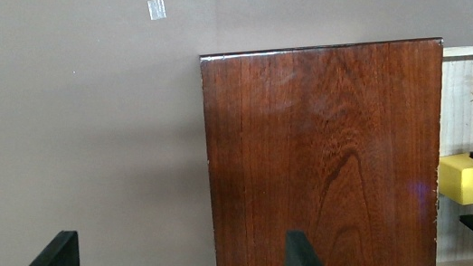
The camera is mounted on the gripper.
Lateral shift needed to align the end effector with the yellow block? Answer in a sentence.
The lateral shift required before the jaws line up with the yellow block is 0.335 m to the right.
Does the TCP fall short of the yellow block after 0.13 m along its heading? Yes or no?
Yes
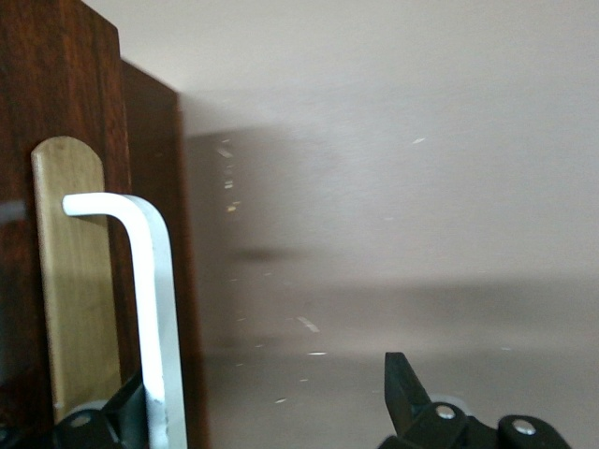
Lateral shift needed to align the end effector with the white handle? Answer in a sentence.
The lateral shift required before the jaws line up with the white handle is 0.044 m to the left.
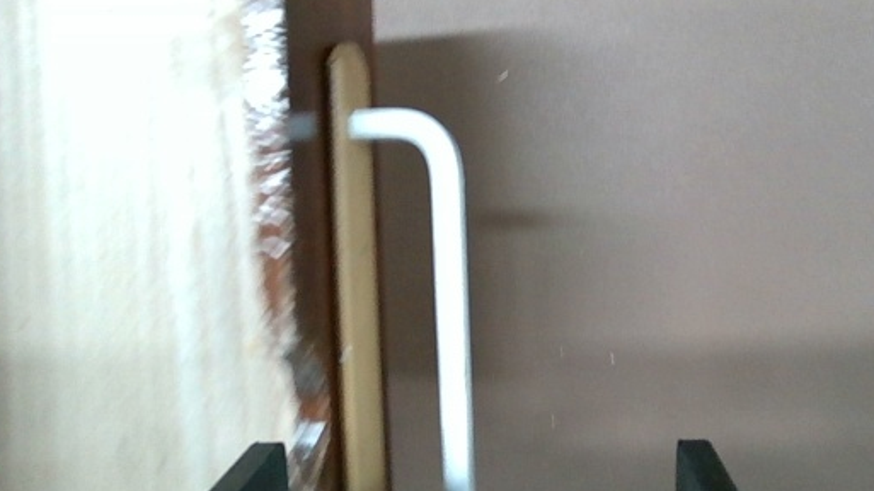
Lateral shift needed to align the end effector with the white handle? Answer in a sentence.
The lateral shift required before the jaws line up with the white handle is 0.035 m to the left.
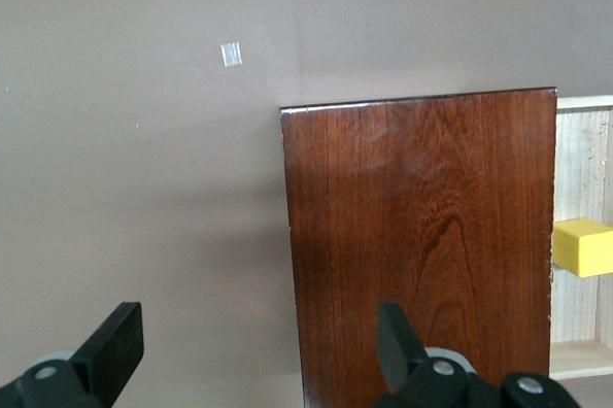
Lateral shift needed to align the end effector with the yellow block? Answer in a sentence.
The lateral shift required before the jaws line up with the yellow block is 0.333 m to the right.
